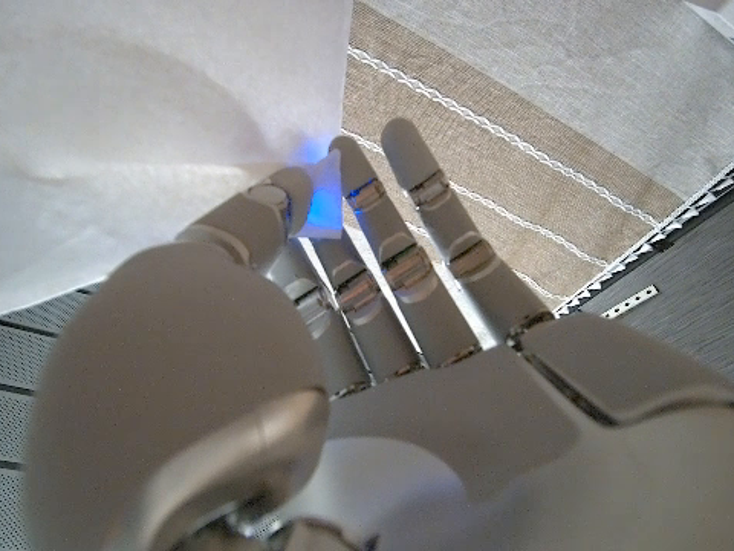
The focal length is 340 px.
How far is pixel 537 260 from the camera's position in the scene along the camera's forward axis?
2.447 ft

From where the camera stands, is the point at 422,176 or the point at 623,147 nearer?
the point at 422,176

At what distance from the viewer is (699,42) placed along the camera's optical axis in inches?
19.37

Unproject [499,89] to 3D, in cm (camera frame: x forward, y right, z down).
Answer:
(53.4, 20.3, -26.2)

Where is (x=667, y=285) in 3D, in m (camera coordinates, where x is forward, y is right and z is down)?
(1.452, 1.259, 0.039)

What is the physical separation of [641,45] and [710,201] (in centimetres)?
30.3

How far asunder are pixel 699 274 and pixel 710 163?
1.073 m

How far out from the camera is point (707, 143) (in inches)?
22.67

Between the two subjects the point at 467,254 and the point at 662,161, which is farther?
the point at 662,161

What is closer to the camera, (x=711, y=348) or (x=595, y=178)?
(x=595, y=178)

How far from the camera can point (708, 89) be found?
530 mm

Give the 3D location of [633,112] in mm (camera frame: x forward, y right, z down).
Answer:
(550, 420, -235)

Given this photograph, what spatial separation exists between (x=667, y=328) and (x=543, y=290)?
106.5 cm

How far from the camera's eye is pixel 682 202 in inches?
25.22

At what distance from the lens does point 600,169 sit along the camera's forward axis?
610mm

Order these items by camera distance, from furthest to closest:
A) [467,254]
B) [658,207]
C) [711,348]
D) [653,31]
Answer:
[711,348], [658,207], [653,31], [467,254]

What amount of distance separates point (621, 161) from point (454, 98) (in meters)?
0.315

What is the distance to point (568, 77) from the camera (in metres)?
0.521

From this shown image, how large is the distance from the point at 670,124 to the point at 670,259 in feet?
3.940

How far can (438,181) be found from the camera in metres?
0.127

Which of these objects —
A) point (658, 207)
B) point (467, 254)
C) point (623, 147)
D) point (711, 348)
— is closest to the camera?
point (467, 254)

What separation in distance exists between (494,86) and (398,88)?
147 millimetres

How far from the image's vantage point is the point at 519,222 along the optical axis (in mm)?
686
